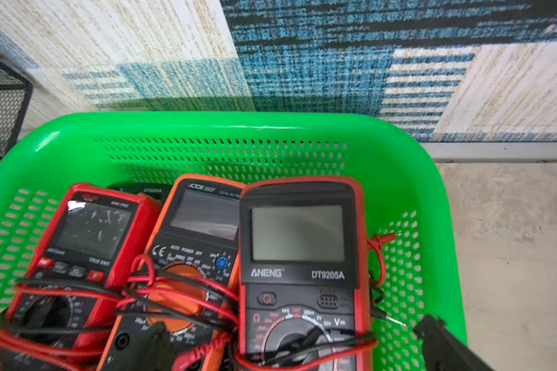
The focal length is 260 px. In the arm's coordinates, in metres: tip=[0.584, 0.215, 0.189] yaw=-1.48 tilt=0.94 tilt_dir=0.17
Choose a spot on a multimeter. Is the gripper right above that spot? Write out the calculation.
Multimeter: pixel (298, 233)
Where the gripper would land: (307, 337)
Gap right in the picture ≈ -0.005 m
Gap up in the picture ≈ 0.057 m
Picture right, in the arm's axes = (cos(yaw), sin(yaw)) = (cos(-1.48), sin(-1.48)) = (0.091, -0.996)
Picture up, in the arm's axes = (-sin(yaw), cos(yaw)) = (0.996, 0.091)
Move = gap right × picture right + gap up × picture up = -0.005 × (0.091, -0.996) + 0.057 × (0.996, 0.091) = (0.056, 0.010) m
Target = tip + move = (0.584, 0.215) + (0.056, 0.010) = (0.640, 0.225) m
Distance to move = √(0.056² + 0.010²) = 0.057 m
Lined up (within 0.02 m)? 0.057 ≥ 0.02, so no
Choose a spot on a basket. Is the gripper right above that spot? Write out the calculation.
Basket: pixel (225, 126)
Where the gripper would land: (307, 337)
Gap right in the picture ≈ -0.069 m
Gap up in the picture ≈ 0.149 m
Picture right, in the arm's axes = (cos(yaw), sin(yaw)) = (cos(-1.48), sin(-1.48)) = (0.091, -0.996)
Picture up, in the arm's axes = (-sin(yaw), cos(yaw)) = (0.996, 0.091)
Move = gap right × picture right + gap up × picture up = -0.069 × (0.091, -0.996) + 0.149 × (0.996, 0.091) = (0.142, 0.082) m
Target = tip + move = (0.584, 0.215) + (0.142, 0.082) = (0.726, 0.297) m
Distance to move = √(0.142² + 0.082²) = 0.164 m
Lined up (within 0.02 m)? 0.164 ≥ 0.02, so no
